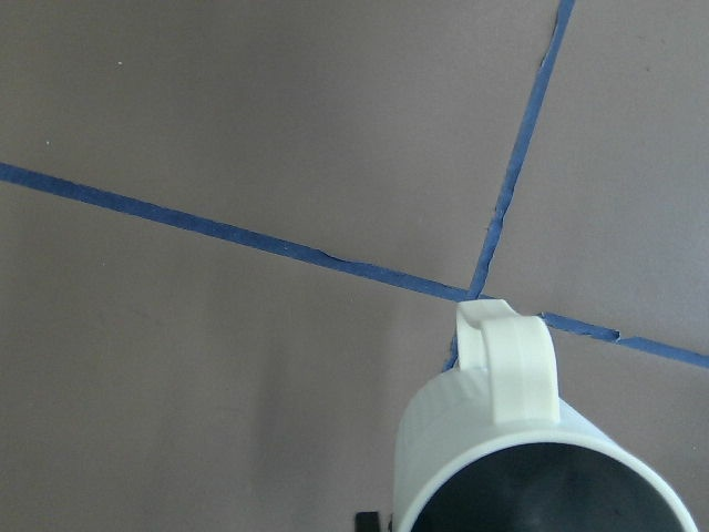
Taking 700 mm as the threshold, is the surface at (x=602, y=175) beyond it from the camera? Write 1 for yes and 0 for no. 0
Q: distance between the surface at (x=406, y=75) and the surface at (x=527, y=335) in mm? 221
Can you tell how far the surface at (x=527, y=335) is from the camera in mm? 156
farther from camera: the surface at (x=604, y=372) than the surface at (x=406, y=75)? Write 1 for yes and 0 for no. 1
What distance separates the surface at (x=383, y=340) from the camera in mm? 354
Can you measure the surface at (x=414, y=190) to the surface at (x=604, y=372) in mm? 206
